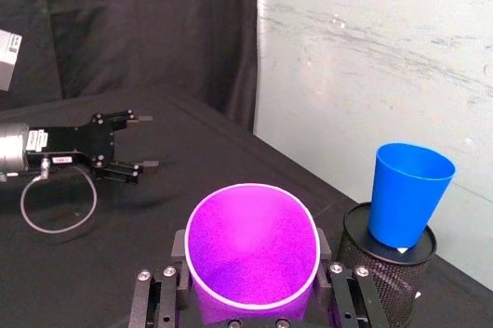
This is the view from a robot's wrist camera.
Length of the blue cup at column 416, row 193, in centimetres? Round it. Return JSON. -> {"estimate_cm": 9}
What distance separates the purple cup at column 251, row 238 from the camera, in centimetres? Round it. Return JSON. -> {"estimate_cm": 17}
